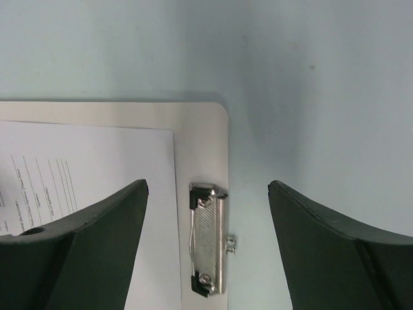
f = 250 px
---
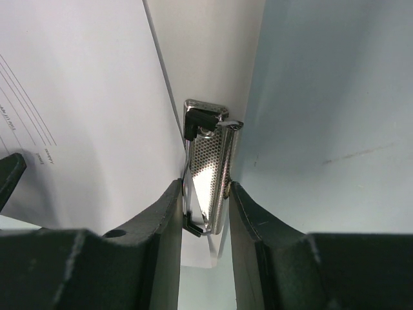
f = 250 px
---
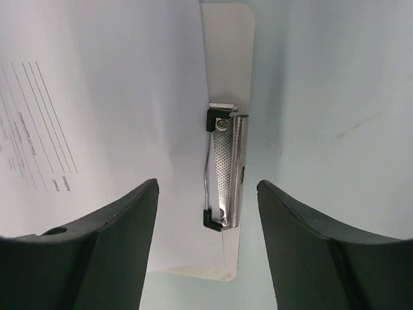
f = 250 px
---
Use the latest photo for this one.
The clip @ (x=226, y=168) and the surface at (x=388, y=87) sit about 116 mm from each other.
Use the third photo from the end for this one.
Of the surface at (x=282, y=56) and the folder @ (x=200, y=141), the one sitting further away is the folder @ (x=200, y=141).
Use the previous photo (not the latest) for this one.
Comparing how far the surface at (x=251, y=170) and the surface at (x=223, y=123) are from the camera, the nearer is the surface at (x=223, y=123).
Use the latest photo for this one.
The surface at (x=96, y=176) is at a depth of 219 mm.
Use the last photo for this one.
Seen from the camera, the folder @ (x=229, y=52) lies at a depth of 162 mm.
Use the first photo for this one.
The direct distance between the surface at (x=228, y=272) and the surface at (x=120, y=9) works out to 211 mm.
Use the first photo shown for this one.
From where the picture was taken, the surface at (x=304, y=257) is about 94 mm away.
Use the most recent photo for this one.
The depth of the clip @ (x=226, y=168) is 191 mm.
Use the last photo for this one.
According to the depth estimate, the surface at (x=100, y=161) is 212 mm from the camera.
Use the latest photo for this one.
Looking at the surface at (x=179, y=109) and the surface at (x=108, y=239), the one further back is the surface at (x=179, y=109).
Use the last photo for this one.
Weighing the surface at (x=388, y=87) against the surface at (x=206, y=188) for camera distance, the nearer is the surface at (x=388, y=87).
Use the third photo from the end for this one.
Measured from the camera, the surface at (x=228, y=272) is 208 mm away.
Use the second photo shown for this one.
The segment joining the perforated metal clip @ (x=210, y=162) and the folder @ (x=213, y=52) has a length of 57 mm.
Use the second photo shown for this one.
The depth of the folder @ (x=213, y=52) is 121 mm.
